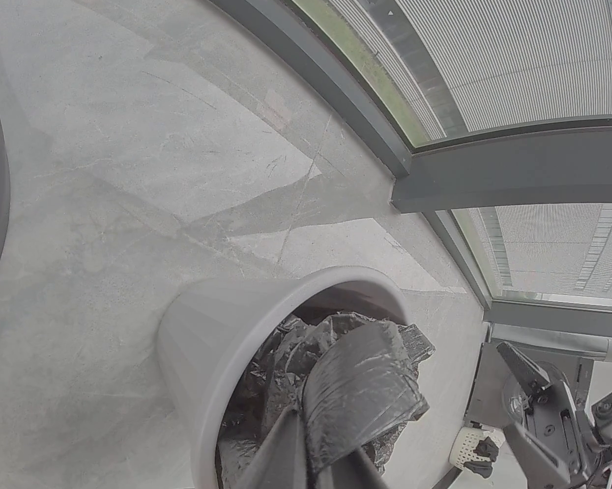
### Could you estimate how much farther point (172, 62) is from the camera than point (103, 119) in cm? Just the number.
5.0

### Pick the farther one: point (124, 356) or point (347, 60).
point (347, 60)

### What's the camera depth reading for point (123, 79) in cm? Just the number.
25.1

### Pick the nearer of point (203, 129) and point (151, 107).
point (151, 107)

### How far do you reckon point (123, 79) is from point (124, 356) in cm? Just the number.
34.6

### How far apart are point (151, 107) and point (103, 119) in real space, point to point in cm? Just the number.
6.2

